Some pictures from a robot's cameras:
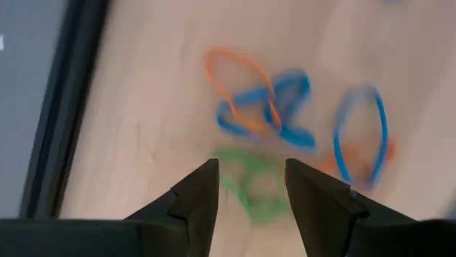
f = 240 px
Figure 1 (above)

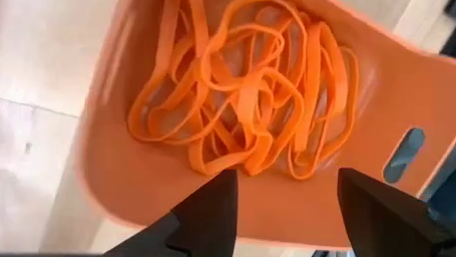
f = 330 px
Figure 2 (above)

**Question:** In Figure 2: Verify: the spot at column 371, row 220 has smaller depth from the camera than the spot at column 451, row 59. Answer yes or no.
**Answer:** yes

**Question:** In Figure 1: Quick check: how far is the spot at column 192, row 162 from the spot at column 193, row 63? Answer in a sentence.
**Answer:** distance from the spot at column 192, row 162 to the spot at column 193, row 63 is roughly 3.0 inches

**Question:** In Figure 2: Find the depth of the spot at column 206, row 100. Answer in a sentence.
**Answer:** The spot at column 206, row 100 is at a depth of 5.6 inches.

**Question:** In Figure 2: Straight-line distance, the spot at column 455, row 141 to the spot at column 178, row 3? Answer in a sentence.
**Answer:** Taking depth into account, the spot at column 455, row 141 and the spot at column 178, row 3 are 5.5 inches apart.

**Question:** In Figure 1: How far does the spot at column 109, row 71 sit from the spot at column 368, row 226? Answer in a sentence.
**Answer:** The straight-line distance between the spot at column 368, row 226 and the spot at column 109, row 71 is 7.6 inches.

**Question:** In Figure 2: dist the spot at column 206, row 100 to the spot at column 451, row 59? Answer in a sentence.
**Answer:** Measured point to point, the spot at column 206, row 100 and the spot at column 451, row 59 are 4.2 inches apart.

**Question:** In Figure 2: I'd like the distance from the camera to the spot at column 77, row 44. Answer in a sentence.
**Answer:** Relative to the camera, the spot at column 77, row 44 sits at a depth of 5.7 inches.

